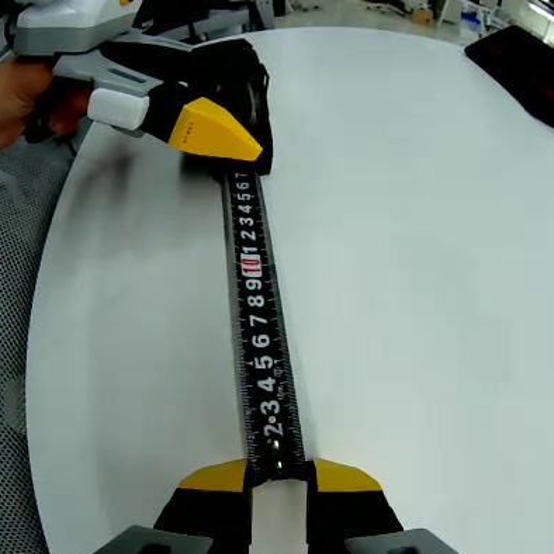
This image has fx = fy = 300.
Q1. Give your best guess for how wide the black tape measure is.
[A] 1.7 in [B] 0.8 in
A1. B

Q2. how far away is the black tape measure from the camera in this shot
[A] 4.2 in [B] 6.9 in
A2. A

